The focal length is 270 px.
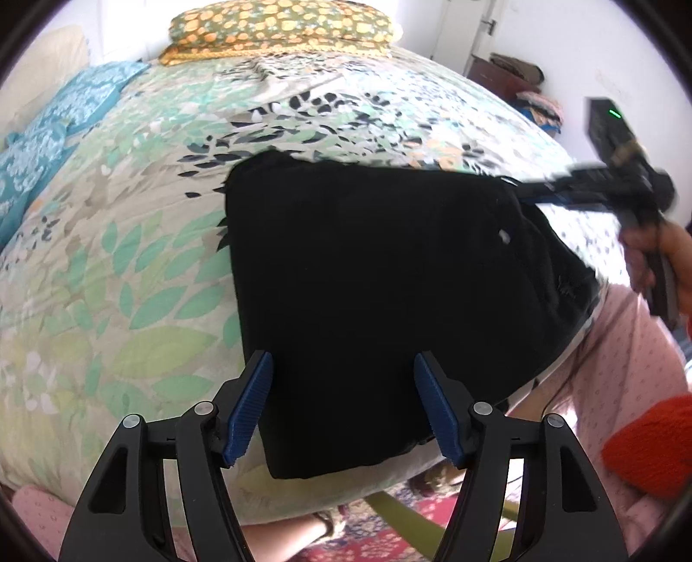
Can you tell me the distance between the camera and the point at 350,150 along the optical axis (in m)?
0.334

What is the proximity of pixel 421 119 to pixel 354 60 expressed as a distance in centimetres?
54.4

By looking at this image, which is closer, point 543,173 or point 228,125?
point 228,125

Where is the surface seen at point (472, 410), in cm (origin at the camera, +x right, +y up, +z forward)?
(4.2, -4.0, 7.2)

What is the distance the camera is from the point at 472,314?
0.500 ft

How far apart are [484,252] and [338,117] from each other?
362 mm

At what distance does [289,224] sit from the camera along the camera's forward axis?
17.8cm

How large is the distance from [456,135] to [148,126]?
59.9 cm

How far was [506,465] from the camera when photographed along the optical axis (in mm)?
47

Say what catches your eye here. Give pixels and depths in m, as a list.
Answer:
- black pants (379,294): 0.154 m

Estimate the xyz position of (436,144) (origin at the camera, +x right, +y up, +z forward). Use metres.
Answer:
(0.156, 0.235, 0.381)

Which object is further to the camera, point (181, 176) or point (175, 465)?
point (181, 176)

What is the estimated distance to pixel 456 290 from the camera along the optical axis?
159 millimetres

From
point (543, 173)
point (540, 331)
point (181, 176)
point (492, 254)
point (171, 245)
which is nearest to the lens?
point (540, 331)

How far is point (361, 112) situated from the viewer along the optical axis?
415 millimetres

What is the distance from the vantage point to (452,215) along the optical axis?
0.616 feet

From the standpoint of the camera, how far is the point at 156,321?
0.558ft

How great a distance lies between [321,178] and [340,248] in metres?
0.078
